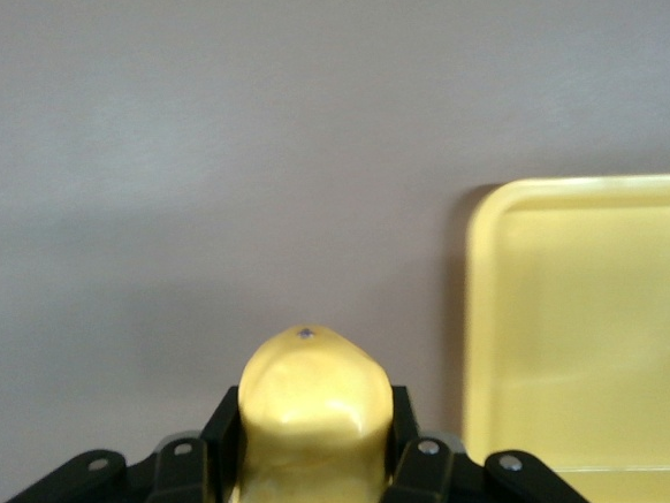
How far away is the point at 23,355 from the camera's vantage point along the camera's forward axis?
371 mm

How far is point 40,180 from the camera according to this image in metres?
0.341

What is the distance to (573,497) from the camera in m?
0.093

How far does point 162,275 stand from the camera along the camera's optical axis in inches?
13.61

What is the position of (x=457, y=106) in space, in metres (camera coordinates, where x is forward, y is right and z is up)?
(0.301, 0.083, 0.098)

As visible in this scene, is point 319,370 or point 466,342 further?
point 466,342

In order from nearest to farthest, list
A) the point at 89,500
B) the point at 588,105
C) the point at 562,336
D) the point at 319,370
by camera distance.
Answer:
the point at 89,500, the point at 319,370, the point at 588,105, the point at 562,336

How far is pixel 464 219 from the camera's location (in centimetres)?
31.5

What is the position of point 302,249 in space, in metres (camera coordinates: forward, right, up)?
(0.331, -0.024, 0.002)

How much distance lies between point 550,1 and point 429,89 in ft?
0.302

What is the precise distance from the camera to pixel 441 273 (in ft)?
1.062

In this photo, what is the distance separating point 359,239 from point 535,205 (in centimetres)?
12.4

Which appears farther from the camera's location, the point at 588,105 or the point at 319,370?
the point at 588,105

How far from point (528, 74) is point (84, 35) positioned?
0.306 m

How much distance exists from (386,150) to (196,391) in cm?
24.2

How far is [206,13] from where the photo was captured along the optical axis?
12.04 inches

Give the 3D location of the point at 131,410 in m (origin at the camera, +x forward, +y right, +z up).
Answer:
(0.371, -0.169, -0.132)

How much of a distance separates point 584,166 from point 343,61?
0.589 feet

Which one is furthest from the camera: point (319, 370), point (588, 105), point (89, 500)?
point (588, 105)

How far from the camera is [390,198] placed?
31.7 centimetres

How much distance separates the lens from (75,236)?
347mm

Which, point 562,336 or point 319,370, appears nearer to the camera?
point 319,370

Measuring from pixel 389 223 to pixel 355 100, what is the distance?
0.290ft
